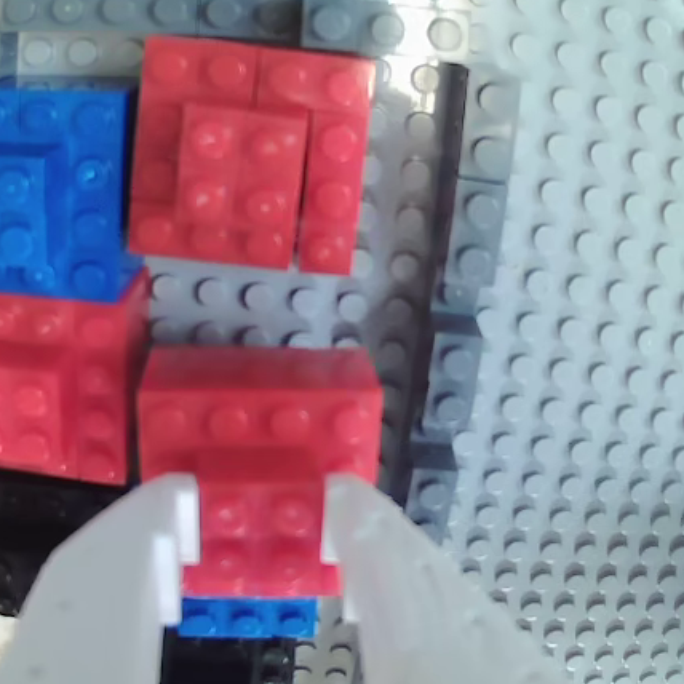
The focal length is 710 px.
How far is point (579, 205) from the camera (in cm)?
12.7
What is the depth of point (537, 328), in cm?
13.4
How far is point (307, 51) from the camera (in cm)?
11.0
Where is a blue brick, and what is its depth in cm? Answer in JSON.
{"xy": [24, 162], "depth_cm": 10.4}
